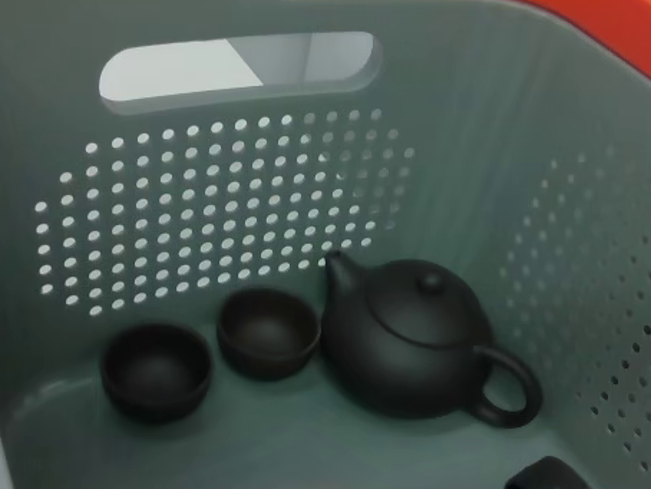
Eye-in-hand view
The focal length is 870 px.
Operator: depth of the point at column 578, row 121
A. 363 millimetres
B. 754 millimetres
Robot: A.
Operator: depth of the dark teapot at column 413, row 343
A. 382 millimetres
B. 206 millimetres
Robot: A.
Operator: depth of the point at column 409, row 310
A. 387 millimetres
B. 666 millimetres
C. 225 millimetres
D. 131 millimetres
Robot: A.
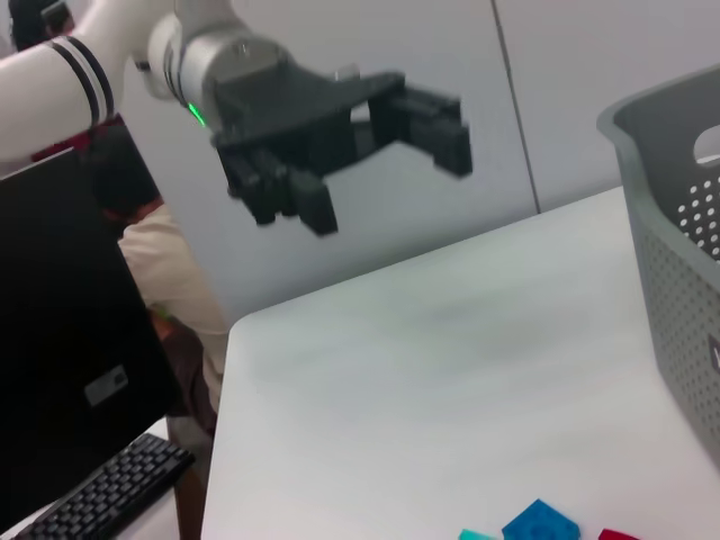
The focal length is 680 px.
Operator: depth of the table at column 450, row 372
A. 919 millimetres
B. 1504 millimetres
C. 561 millimetres
D. 2461 millimetres
Robot: C.
Operator: depth of the point at column 422, row 475
A. 474 millimetres
B. 753 millimetres
Robot: A.
Operator: depth of the point at column 394, row 84
A. 251 millimetres
B. 678 millimetres
C. 412 millimetres
Robot: C.
